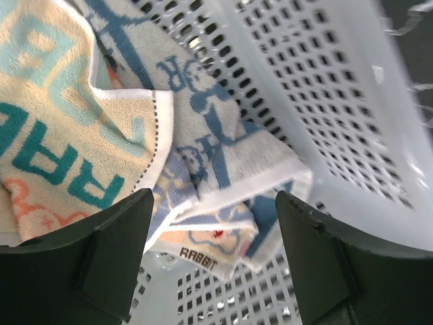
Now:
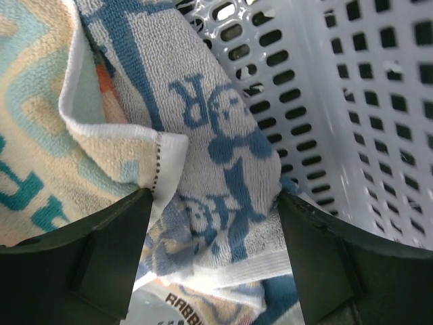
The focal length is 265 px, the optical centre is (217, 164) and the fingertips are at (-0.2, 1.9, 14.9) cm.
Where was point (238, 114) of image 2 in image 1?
[204, 76]
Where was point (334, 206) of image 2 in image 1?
[288, 142]
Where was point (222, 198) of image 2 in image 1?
[206, 138]
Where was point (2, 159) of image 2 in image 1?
[43, 144]
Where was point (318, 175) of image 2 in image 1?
[270, 121]
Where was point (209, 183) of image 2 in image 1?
[195, 129]
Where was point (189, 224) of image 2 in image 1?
[187, 168]
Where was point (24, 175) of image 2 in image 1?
[61, 151]
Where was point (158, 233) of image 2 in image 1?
[166, 181]
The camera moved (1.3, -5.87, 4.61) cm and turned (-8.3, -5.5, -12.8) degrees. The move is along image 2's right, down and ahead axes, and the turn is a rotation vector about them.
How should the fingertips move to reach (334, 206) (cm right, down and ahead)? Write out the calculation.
Same point in image 1: (288, 142)
Lens distortion: small
With the camera's turn undone = (288, 142) rotated by (8.3, 5.5, 12.8) degrees = (325, 122)
Parallax in y = 122 - 206 = -84 px
Pixels from centre = 122 - 164 = -42 px
Depth = (focal length · move down - pixels from centre · move ahead) / parallax = (265 · (-5.87) - (-42) · 4.61) / (-84) = (-1555.55 - (-193.62)) / (-84) = -1361.93 / (-84) = 16.2 cm
Right of the camera = (x - centre x) · depth / focal length = (334 - 217) · 16.2 / 265 = 7.2 cm
Down from the camera = (y - centre y) · depth / focal length = (206 - 164) · 16.2 / 265 = 2.6 cm
Offset = (right, down, depth) - fingertips = (7.2, 2.6, 16.2) - (-0.2, 1.9, 14.9) = (7.4, 0.7, 1.3) cm
Between the fingers? no
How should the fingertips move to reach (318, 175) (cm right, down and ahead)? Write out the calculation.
Same point in image 1: (270, 121)
Lens distortion: small
With the camera's turn undone = (270, 121) rotated by (8.3, 5.5, 12.8) degrees = (312, 96)
Parallax in y = 96 - 175 = -79 px
Pixels from centre = 96 - 164 = -68 px
Depth = (focal length · move down - pixels from centre · move ahead) / parallax = (265 · (-5.87) - (-68) · 4.61) / (-79) = (-1555.55 - (-313.48)) / (-79) = -1242.07 / (-79) = 15.7 cm
Right of the camera = (x - centre x) · depth / focal length = (318 - 217) · 15.7 / 265 = 6.0 cm
Down from the camera = (y - centre y) · depth / focal length = (175 - 164) · 15.7 / 265 = 0.7 cm
Offset = (right, down, depth) - fingertips = (6.0, 0.7, 15.7) - (-0.2, 1.9, 14.9) = (6.2, -1.2, 0.8) cm
Between the fingers? no
